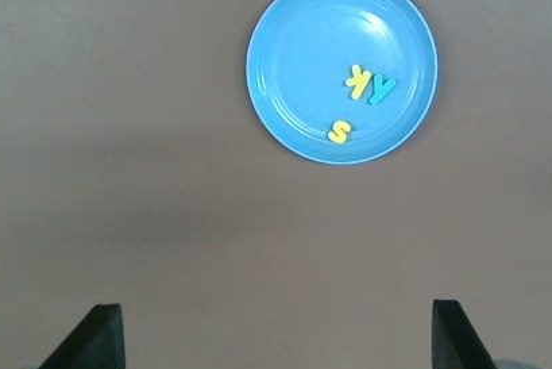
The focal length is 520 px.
the blue plate near (338, 20) horizontal side vs hand	Right.
Wrist-cam up/down from the tool axis toward the blue plate near (338, 20)	Up.
end effector approach offset of the blue plate near (338, 20)	398mm.
